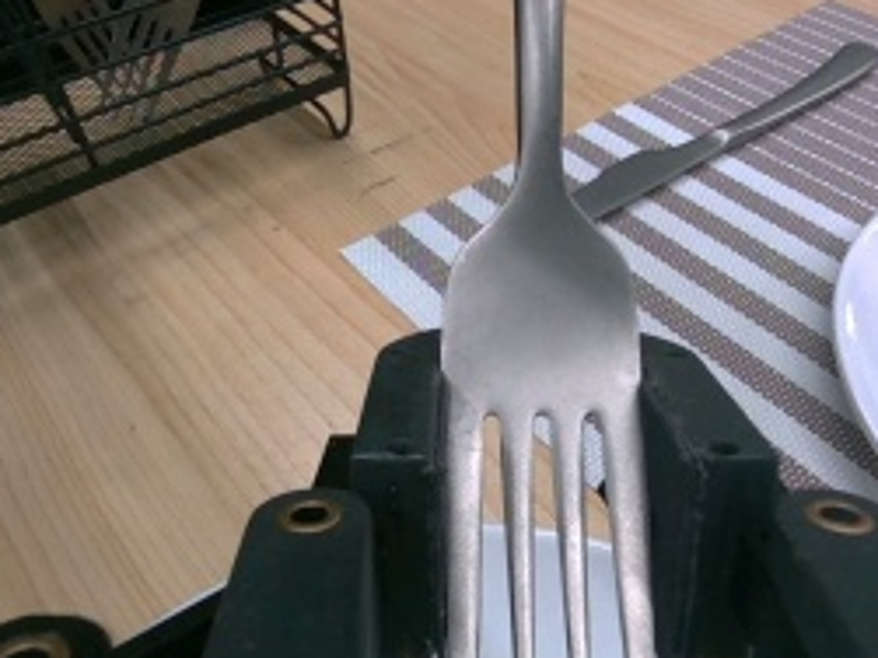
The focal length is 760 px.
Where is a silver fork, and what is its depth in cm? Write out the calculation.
Position in the image: (536, 302)
Opposite edges: (442, 348), (637, 344)
Apparent size = √((637 - 442)² + (348 - 344)²) = 195 px
Actual size ≈ 2.5 cm
Distance = focal length · actual size / apparent size = 760 · 2.5 / 195 = 9.7 cm
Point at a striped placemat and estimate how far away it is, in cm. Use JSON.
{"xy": [732, 243], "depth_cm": 26.6}
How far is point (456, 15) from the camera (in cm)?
39.2
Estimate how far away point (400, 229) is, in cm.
27.8
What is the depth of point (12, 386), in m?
0.235
